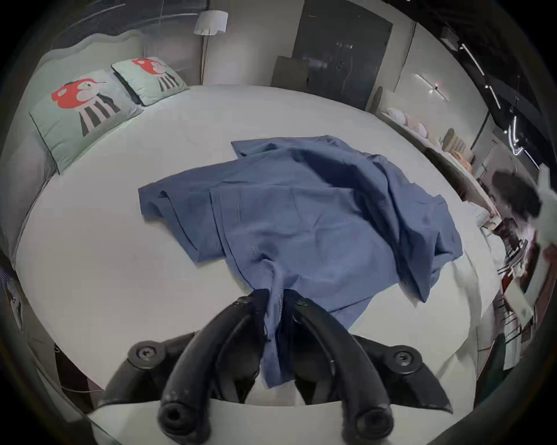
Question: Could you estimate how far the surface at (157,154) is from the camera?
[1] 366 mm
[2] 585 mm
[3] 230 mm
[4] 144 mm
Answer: 3

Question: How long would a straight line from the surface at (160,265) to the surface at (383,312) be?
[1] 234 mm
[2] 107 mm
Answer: 1

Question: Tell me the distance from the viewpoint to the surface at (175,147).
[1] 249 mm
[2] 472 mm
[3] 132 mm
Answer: 1

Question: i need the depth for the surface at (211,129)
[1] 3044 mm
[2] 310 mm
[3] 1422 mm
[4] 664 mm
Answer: 2

